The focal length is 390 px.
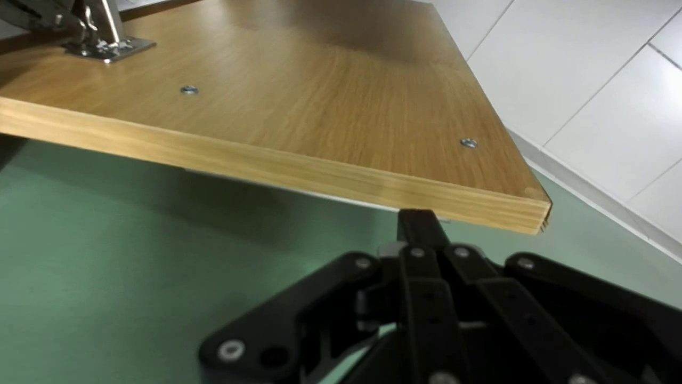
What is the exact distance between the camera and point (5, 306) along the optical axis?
18.3 centimetres

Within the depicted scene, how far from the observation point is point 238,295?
0.25 metres

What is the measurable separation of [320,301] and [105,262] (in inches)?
6.91

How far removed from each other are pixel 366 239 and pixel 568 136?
2.581ft

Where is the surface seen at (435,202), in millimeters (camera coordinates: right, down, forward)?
(44, 4, 188)

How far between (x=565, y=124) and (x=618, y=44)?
7.66 inches

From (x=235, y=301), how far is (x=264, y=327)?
16.4 cm

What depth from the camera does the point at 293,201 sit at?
0.34m

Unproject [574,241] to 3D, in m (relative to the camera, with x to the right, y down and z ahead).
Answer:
(0.399, 0.082, 0.675)

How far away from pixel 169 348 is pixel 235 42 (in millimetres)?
238

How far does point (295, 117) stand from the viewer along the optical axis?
21.9cm

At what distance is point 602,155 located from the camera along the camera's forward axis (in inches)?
35.99

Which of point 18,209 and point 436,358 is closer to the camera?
point 436,358

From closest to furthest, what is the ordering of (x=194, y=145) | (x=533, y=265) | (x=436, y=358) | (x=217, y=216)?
(x=436, y=358) < (x=533, y=265) < (x=194, y=145) < (x=217, y=216)

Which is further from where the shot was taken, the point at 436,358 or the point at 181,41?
the point at 181,41

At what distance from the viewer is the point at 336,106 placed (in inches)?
9.60

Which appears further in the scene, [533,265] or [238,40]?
[238,40]

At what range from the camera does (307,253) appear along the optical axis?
0.31 metres

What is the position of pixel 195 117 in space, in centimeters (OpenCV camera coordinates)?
(-7.5, -3.9, 19.9)

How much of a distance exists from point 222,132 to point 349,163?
64mm

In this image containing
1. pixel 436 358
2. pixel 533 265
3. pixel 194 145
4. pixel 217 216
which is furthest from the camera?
pixel 217 216

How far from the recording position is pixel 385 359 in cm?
8.5

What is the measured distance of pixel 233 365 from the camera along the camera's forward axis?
0.08 metres
